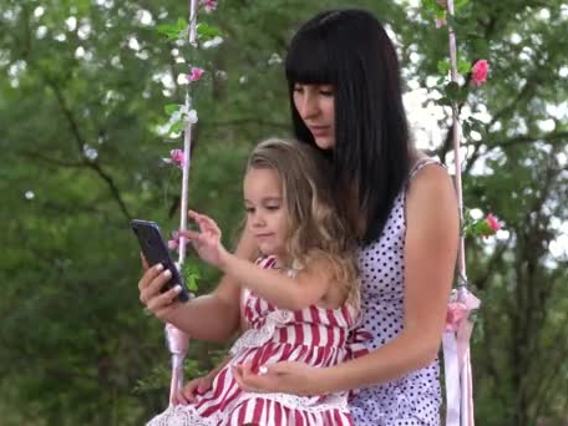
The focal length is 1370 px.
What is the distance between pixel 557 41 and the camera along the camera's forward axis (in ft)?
18.1

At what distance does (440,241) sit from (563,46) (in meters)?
2.92

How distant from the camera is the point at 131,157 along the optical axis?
6027 millimetres

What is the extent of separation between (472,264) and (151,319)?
1467 mm

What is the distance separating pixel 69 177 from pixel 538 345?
232cm

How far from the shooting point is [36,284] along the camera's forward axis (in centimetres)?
632

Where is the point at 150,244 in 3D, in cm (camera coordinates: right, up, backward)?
(-27, -6, -277)

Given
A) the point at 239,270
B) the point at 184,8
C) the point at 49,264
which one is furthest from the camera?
the point at 49,264

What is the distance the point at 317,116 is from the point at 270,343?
1.59ft

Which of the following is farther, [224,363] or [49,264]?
[49,264]

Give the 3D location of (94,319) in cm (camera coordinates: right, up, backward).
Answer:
(-88, -49, -632)

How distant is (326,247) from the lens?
2766 mm

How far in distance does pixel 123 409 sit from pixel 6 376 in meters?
0.60

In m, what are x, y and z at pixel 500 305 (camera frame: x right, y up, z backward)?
(0.98, -0.42, -6.20)

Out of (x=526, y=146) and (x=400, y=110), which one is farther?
(x=526, y=146)

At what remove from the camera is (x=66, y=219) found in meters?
6.40

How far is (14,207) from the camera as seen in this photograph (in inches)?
247

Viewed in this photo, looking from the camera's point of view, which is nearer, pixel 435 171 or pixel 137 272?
pixel 435 171

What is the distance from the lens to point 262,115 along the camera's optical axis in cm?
589

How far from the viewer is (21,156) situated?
623 centimetres

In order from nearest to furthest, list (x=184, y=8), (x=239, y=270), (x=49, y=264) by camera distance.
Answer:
(x=239, y=270) → (x=184, y=8) → (x=49, y=264)

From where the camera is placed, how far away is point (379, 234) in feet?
9.34

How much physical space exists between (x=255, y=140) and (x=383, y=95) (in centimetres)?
316
